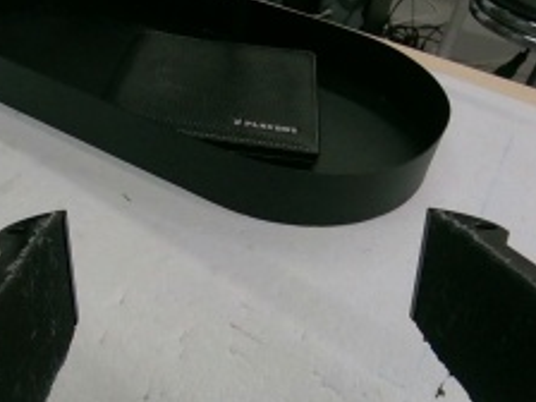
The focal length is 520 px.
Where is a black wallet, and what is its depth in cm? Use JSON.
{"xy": [226, 89], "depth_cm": 28.0}
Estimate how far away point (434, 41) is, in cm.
182.4
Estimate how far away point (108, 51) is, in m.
0.34
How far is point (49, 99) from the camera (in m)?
0.26
